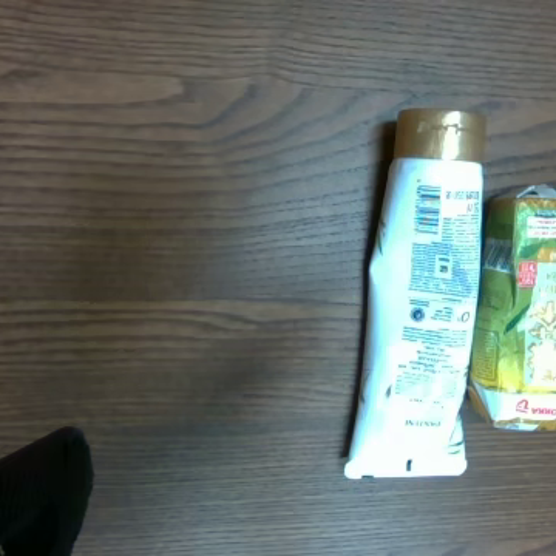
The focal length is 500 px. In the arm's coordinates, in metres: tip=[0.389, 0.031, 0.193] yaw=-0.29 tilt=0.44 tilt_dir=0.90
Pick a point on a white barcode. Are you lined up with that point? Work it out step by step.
White barcode: at (430, 192)
Where the gripper would land: (283, 319)
Gap right in the picture ≈ 0.072 m
Gap up in the picture ≈ 0.070 m
Picture right, in the arm's axes = (cos(yaw), sin(yaw)) = (cos(-0.29), sin(-0.29)) = (0.958, -0.286)
Picture up, in the arm's axes = (-sin(yaw), cos(yaw)) = (0.286, 0.958)
Move = gap right * picture right + gap up * picture up = 0.072 * (0.958, -0.286) + 0.070 * (0.286, 0.958) = (0.089, 0.046) m
Goal = tip + move = (0.389, 0.031) + (0.089, 0.046) = (0.478, 0.077) m
Length of the move = sqrt(0.089^2 + 0.046^2) = 0.100 m
Lined up (within 0.02 m)? 0.100 >= 0.02, so no
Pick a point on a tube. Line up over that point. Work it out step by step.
Tube: at (406, 445)
Where the gripper would land: (283, 319)
Gap right in the picture ≈ 0.069 m
Gap up in the picture ≈ -0.071 m
Picture right, in the arm's axes = (cos(yaw), sin(yaw)) = (cos(-0.29), sin(-0.29)) = (0.958, -0.286)
Picture up, in the arm's axes = (-sin(yaw), cos(yaw)) = (0.286, 0.958)
Move = gap right * picture right + gap up * picture up = 0.069 * (0.958, -0.286) + (-0.071) * (0.286, 0.958) = (0.046, -0.088) m
Goal = tip + move = (0.389, 0.031) + (0.046, -0.088) = (0.435, -0.057) m
Length of the move = sqrt(0.046^2 + (-0.088)^2) = 0.099 m
Lined up already (within 0.02 m)? 0.099 >= 0.02, so no
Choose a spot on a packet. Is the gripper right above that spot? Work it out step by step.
Packet: at (536, 309)
Where the gripper would land: (283, 319)
Gap right in the picture ≈ 0.128 m
Gap up in the picture ≈ 0.010 m
Picture right, in the arm's axes = (cos(yaw), sin(yaw)) = (cos(-0.29), sin(-0.29)) = (0.958, -0.286)
Picture up, in the arm's axes = (-sin(yaw), cos(yaw)) = (0.286, 0.958)
Move = gap right * picture right + gap up * picture up = 0.128 * (0.958, -0.286) + 0.010 * (0.286, 0.958) = (0.125, -0.027) m
Goal = tip + move = (0.389, 0.031) + (0.125, -0.027) = (0.514, 0.004) m
Length of the move = sqrt(0.125^2 + (-0.027)^2) = 0.128 m
Lined up (within 0.02 m)? 0.128 >= 0.02, so no
